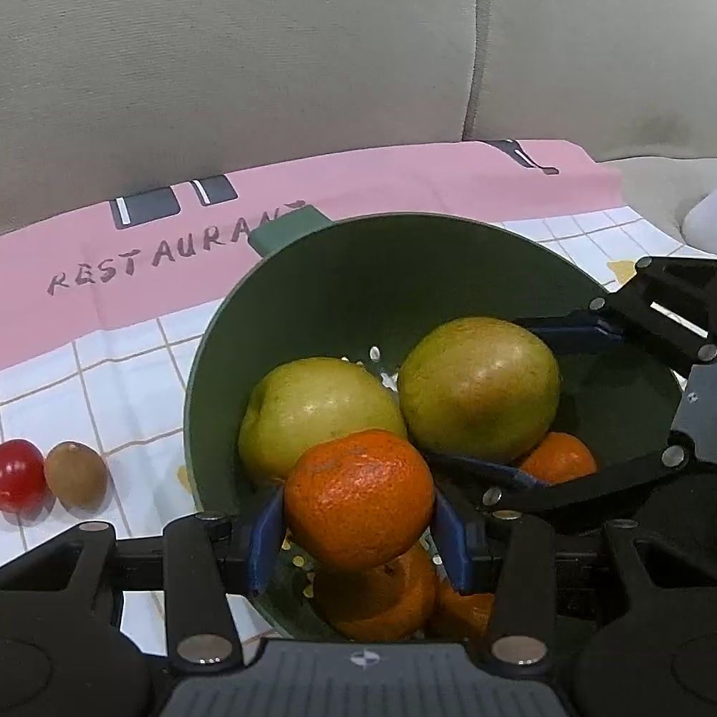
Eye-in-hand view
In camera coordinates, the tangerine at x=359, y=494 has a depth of 0.131 m.
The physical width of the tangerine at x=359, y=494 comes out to 0.040 m.
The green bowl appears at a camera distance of 0.230 m.
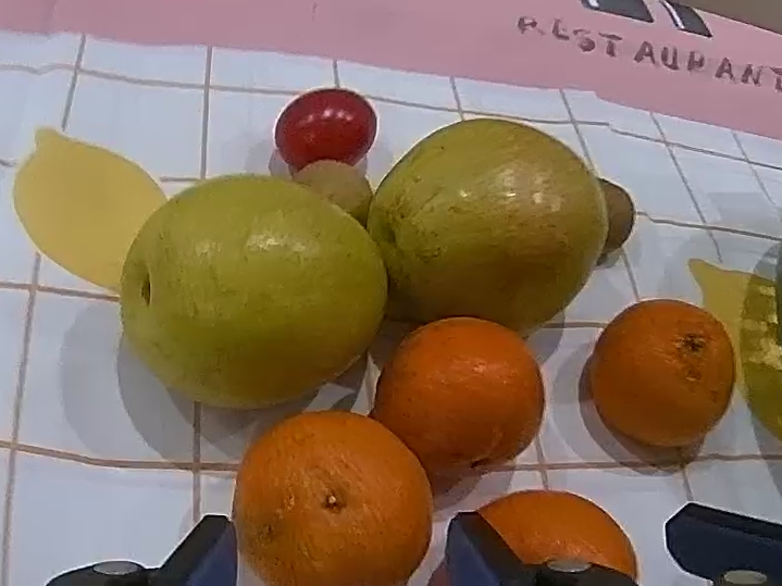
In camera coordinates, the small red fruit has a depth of 0.253 m.
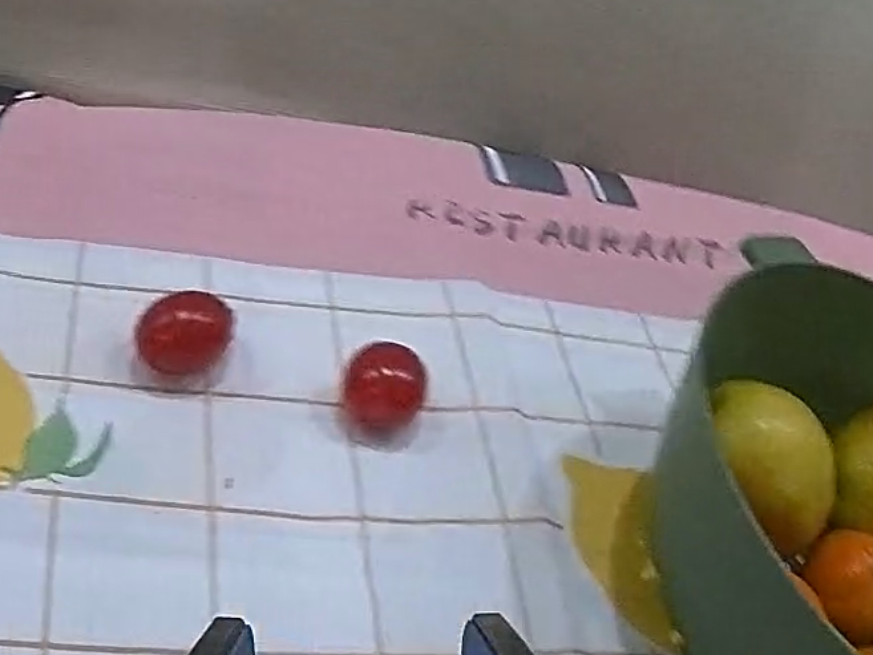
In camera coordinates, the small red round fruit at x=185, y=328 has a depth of 0.325 m.
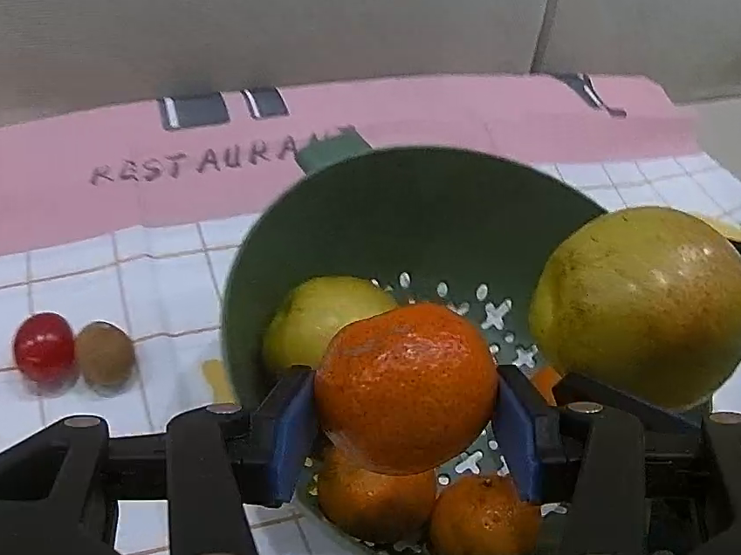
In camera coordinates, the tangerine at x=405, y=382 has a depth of 0.131 m.
